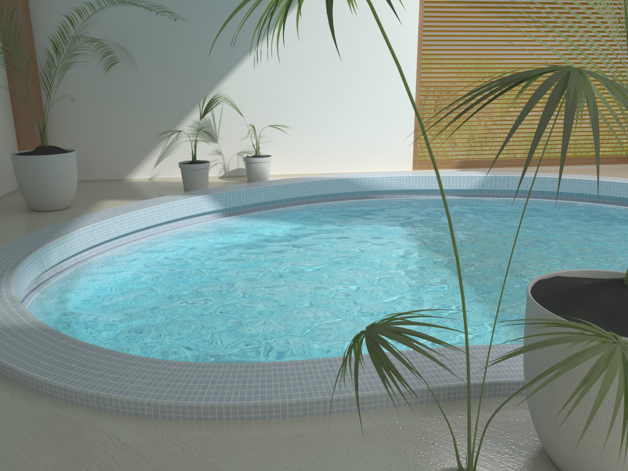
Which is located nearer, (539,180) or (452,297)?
(452,297)

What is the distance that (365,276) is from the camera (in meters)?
4.74

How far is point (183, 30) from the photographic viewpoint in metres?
7.63

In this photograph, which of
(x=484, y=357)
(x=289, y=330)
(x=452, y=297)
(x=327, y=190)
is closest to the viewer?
(x=484, y=357)

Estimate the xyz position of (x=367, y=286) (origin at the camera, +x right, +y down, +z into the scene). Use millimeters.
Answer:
(441, 421, 4521)

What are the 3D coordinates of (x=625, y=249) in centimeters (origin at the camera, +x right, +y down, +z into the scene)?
(312, 14, 546)

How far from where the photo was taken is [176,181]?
7910 mm

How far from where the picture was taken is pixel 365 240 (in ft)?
19.1

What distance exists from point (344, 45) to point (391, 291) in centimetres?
481

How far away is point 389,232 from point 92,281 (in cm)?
314

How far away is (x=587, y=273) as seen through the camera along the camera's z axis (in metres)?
2.17

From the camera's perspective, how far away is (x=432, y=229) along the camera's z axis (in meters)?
6.26

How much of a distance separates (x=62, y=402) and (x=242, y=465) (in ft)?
3.15

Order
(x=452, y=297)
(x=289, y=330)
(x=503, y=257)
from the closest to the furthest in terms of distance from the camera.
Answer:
1. (x=289, y=330)
2. (x=452, y=297)
3. (x=503, y=257)

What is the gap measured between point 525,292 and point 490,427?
2341 millimetres

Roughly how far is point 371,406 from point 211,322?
1792 mm

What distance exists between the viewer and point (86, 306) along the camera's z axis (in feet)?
13.6

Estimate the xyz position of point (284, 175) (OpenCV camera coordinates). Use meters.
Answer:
(-0.45, -0.93, 8.34)

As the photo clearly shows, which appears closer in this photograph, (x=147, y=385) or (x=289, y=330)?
(x=147, y=385)

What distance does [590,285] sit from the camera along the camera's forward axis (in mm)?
1906

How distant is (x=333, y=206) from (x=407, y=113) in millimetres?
2094

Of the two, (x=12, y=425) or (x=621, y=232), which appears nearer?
(x=12, y=425)

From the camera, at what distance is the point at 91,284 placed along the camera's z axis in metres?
4.61
